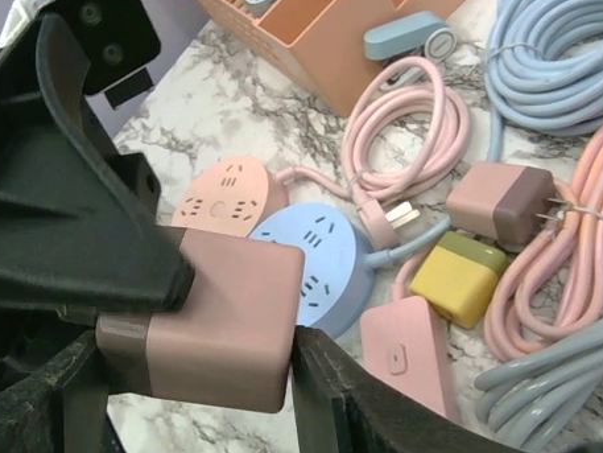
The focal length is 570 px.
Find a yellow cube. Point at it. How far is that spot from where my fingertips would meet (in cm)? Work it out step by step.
Where the fingertips would meet: at (202, 338), depth ~ 14.9 cm
Yellow cube: at (463, 267), depth ~ 32.8 cm
Ahead = object depth - fingertip depth = 32.8 - 14.9 = 17.9 cm
Right of the fingertips ~ 14.2 cm
Down from the fingertips ~ -1.9 cm
Straight-line distance = sqrt(ahead**2 + right**2 + down**2) = sqrt(17.9**2 + 14.2**2 + (-1.9)**2) = 22.9 cm
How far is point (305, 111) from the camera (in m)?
0.524
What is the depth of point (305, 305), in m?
0.386
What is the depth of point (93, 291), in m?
0.128
